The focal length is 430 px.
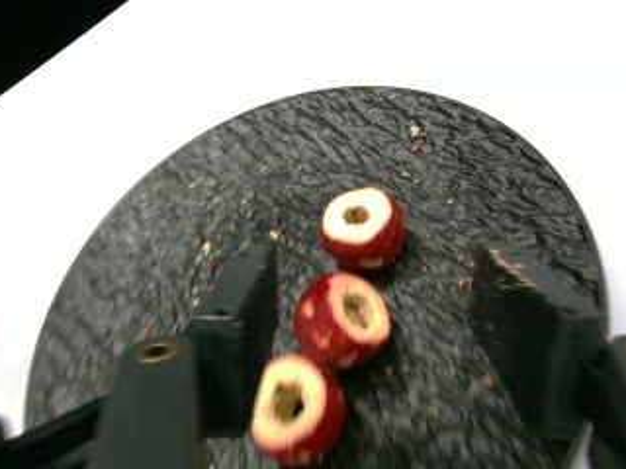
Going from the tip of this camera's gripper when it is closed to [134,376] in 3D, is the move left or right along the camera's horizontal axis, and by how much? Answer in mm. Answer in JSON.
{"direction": "left", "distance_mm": 41}

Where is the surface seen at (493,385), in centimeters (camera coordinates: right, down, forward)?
(5.2, 4.4, 11.9)

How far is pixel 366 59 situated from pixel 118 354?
20.5 cm

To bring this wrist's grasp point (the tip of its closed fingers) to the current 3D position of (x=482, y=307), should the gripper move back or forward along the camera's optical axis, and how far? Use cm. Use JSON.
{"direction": "back", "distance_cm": 1.8}

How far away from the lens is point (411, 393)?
129mm

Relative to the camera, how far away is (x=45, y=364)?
6.81 inches

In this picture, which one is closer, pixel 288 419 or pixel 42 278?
pixel 288 419

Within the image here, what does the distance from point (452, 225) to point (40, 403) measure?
16.6 cm

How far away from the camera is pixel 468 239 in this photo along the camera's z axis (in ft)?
0.484

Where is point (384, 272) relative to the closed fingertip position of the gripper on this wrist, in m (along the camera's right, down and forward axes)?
(0.011, 0.008, 0.044)

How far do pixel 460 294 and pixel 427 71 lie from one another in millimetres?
142

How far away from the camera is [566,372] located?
0.221ft

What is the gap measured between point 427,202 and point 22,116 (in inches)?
14.49

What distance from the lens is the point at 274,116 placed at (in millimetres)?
214

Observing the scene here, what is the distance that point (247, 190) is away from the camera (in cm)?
20.4

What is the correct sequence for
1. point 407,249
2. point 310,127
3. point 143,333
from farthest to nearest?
1. point 310,127
2. point 143,333
3. point 407,249

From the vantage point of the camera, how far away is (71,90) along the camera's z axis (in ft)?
1.222

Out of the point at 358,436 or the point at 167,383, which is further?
the point at 358,436

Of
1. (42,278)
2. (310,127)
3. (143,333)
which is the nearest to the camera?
(143,333)

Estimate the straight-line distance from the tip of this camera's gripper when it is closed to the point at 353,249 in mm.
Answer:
36

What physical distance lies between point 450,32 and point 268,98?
0.377 feet

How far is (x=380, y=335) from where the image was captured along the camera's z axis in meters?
0.132

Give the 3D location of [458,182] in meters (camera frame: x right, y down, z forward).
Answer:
(0.056, -0.020, 0.160)

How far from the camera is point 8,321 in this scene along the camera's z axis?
230 mm

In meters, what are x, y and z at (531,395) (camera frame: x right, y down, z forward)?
(0.039, 0.029, 0.074)

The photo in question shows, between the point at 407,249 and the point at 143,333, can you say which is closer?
the point at 407,249
